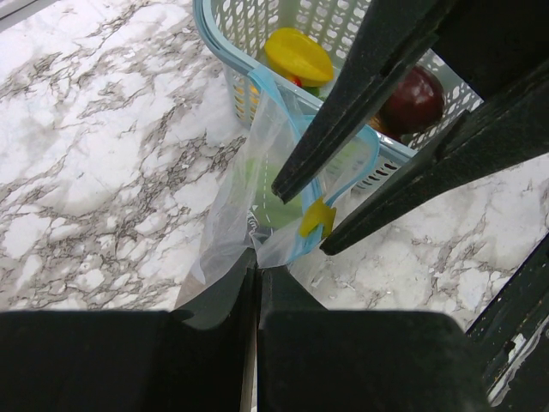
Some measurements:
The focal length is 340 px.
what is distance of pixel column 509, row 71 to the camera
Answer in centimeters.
10.2
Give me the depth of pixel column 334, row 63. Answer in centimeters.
48.0
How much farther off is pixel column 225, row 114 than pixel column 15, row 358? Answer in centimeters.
42.5
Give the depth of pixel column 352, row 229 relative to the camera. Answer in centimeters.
10.4
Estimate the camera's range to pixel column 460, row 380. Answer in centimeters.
2.9
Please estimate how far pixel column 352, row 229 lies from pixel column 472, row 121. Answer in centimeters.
4.3
